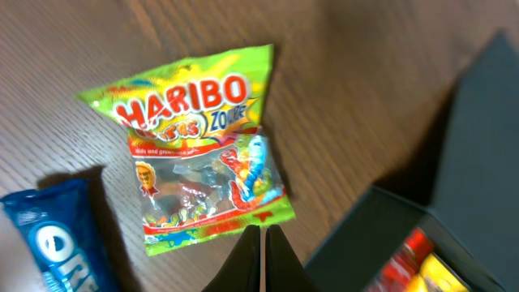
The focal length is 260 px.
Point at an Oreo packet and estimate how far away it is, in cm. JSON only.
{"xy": [49, 213], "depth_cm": 19.6}
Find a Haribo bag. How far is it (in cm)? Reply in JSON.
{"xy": [186, 105], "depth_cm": 21.4}
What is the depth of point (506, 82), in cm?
30.9
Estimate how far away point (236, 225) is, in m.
0.243
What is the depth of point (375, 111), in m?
0.279
